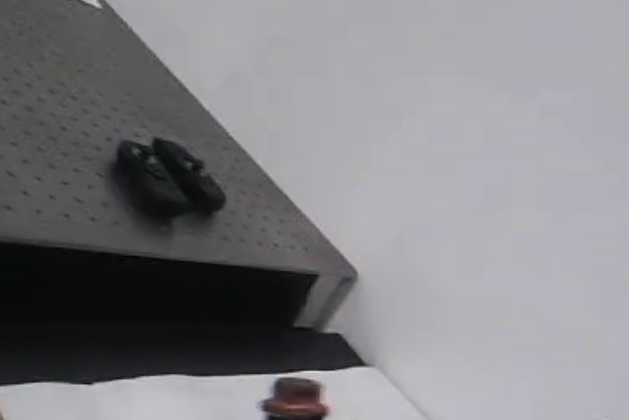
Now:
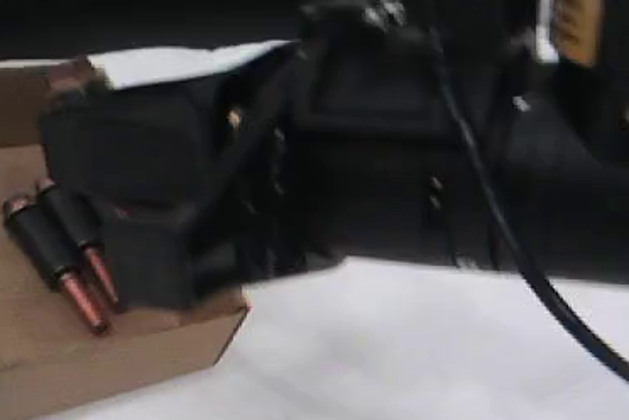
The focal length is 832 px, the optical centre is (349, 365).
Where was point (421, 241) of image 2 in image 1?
moved
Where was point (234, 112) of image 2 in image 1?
moved
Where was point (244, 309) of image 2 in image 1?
out of view
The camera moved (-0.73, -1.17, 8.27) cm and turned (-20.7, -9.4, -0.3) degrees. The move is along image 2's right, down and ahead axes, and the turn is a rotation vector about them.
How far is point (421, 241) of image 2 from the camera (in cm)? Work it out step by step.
In image 1: it moved, so can't triangulate
Depth ≈ 22.7 cm
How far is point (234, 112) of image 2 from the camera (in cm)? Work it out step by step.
In image 1: it moved, so can't triangulate
Depth ≈ 22.6 cm
